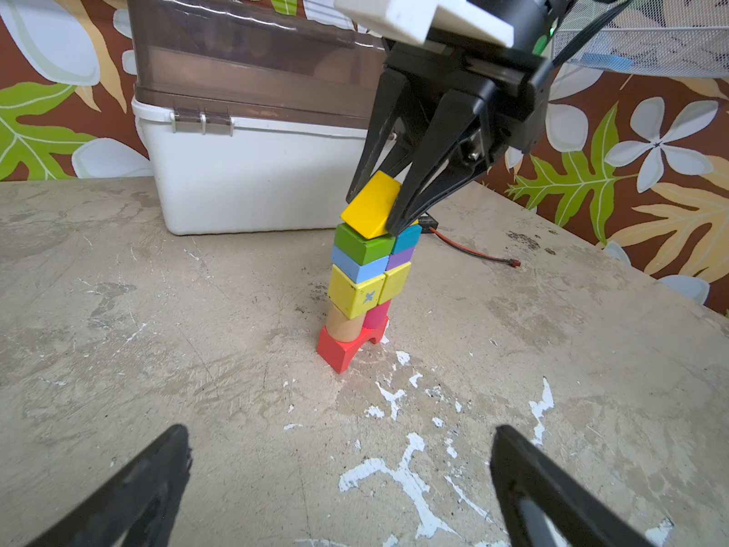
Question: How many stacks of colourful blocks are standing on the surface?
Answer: There is one stack of colourful blocks.

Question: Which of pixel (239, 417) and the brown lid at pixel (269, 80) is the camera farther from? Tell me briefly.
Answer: That would be the brown lid at pixel (269, 80).

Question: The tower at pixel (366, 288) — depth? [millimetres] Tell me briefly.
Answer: 218 millimetres from the camera.

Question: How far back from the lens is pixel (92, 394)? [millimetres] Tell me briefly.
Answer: Around 197 millimetres.

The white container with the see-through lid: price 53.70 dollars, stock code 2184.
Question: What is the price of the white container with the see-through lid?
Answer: 53.70 dollars

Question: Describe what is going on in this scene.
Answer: A black robotic gripper is holding a yellow block at the top of a small stack of colourful toy blocks. The stack stands on a worn, beige surface with patches of peeling paint. Behind it are a white container with a brownish see-through lid and a brown backdrop patterned with leaves and flowers.

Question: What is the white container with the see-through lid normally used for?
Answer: It is normally used for storing things and keeping them covered.

